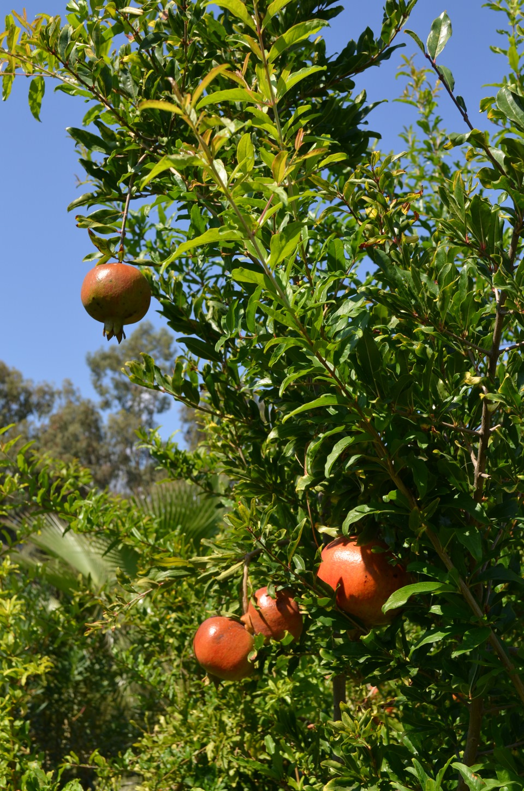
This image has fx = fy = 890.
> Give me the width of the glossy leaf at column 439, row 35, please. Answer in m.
~0.022 metres
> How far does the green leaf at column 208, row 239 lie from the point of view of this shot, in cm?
~75.7 centimetres
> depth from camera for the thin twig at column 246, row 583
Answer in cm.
~112.5 centimetres
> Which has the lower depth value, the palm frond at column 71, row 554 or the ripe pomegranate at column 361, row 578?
The ripe pomegranate
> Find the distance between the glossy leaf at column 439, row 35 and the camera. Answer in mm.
~964 millimetres
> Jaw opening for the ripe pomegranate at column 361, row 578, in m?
~0.104 metres
